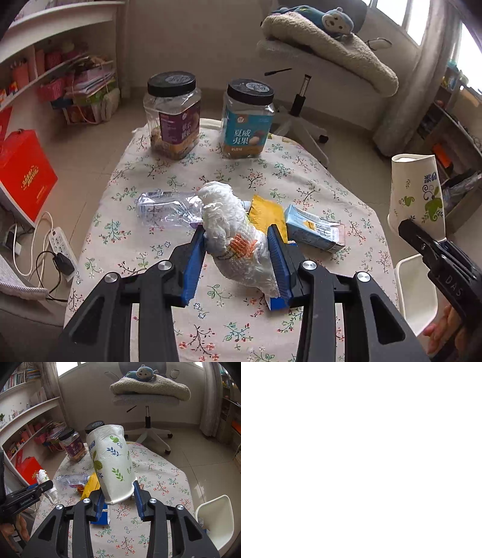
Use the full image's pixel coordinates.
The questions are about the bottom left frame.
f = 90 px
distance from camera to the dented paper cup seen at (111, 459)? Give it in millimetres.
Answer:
roughly 95 mm
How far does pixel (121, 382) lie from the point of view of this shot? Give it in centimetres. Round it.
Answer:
roughly 45 cm
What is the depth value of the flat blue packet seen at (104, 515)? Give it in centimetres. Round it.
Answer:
roughly 23 cm
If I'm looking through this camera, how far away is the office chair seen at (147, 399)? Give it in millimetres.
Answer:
roughly 463 mm
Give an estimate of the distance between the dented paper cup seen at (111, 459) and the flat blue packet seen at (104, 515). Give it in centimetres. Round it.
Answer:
roughly 21 cm
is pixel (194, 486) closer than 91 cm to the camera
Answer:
yes
